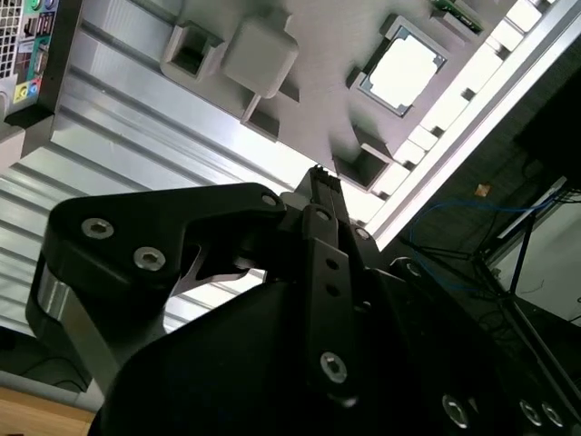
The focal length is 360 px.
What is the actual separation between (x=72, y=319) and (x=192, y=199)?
41mm

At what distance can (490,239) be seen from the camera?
133.5 cm

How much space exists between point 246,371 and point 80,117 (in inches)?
13.43

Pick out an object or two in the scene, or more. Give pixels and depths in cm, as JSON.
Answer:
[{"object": "cpu", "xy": [401, 69], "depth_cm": 28.3}]

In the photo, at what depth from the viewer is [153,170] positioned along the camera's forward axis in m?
0.354

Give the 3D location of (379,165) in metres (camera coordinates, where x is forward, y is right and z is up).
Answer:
(0.307, 0.077, 0.043)

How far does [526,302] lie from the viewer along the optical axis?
1.428 m

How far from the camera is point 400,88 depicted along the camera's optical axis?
290 millimetres

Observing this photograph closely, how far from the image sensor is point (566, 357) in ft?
5.309

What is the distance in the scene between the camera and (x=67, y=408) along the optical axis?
32.21 inches

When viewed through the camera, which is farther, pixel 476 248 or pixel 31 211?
pixel 476 248

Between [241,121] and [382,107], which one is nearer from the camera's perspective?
[241,121]

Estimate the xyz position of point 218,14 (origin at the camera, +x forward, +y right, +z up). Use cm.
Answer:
(27.6, -5.5, 15.6)

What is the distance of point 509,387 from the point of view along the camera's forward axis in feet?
0.269

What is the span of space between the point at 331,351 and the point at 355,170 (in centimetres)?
27.8

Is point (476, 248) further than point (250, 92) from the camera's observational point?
Yes

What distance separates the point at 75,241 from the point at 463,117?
1.103ft

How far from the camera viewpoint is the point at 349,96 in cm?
30.9
